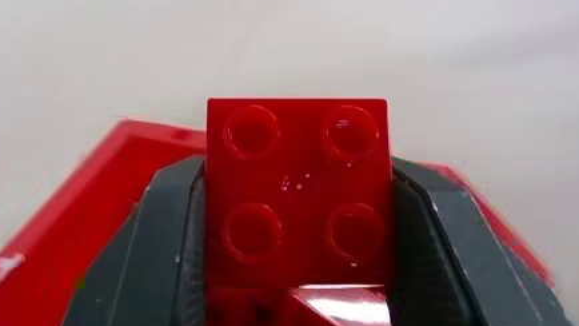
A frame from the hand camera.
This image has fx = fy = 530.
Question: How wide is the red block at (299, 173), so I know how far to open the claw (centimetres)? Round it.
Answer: Around 3 centimetres.

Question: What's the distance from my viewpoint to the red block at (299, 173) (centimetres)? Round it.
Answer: Around 9 centimetres.

